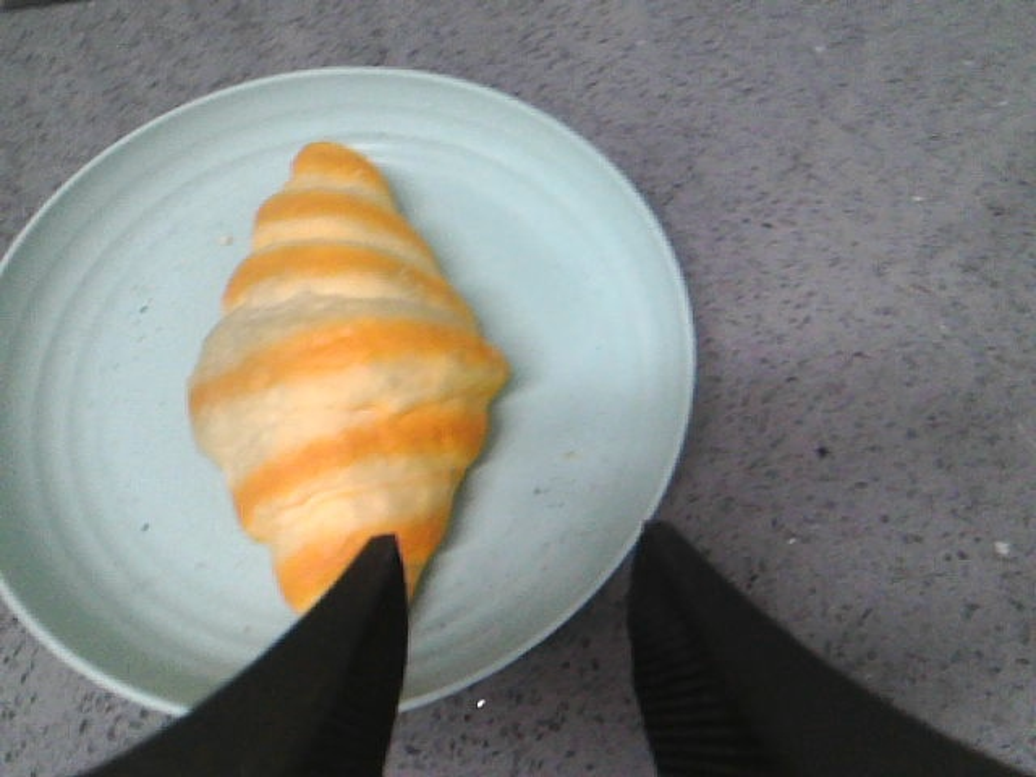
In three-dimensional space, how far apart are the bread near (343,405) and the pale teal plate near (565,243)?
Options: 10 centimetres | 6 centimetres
10 centimetres

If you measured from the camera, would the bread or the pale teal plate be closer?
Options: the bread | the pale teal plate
the bread

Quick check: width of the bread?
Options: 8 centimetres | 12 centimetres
8 centimetres

